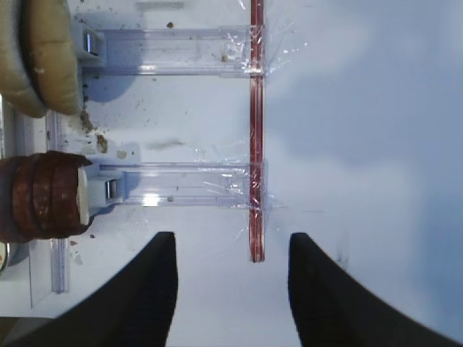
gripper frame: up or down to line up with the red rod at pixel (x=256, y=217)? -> down
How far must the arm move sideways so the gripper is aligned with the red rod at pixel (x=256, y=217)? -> right by 0.8 in
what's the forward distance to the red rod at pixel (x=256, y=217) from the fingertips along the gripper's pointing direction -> 6.2 in
